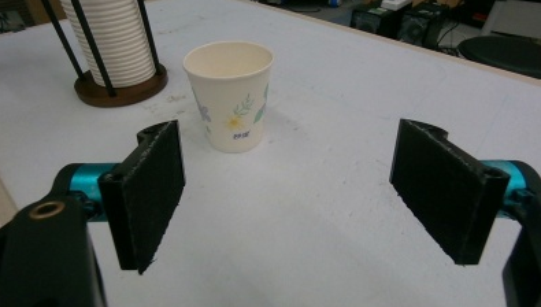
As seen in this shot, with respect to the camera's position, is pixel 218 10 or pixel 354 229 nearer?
pixel 354 229

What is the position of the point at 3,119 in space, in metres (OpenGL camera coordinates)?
(-0.288, 0.036, -0.313)

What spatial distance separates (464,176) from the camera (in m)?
0.075

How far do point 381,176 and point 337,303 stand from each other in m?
0.119

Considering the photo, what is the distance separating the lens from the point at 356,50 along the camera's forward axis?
45.4 cm

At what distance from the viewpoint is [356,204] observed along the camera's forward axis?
0.761ft

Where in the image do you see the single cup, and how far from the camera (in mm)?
(228, 93), 227 mm

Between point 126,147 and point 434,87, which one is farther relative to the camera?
point 434,87

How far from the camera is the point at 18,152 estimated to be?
0.896 ft

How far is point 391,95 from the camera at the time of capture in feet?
1.163

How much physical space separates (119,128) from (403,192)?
0.286 m

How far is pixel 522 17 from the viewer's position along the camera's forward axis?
145.3 cm

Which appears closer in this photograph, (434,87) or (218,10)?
(434,87)

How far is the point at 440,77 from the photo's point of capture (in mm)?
390

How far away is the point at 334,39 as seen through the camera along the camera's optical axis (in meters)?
0.485

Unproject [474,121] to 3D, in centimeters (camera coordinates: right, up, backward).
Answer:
(21.6, 3.4, -31.9)

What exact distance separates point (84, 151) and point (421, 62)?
434 mm

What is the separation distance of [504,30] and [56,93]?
1.927 metres
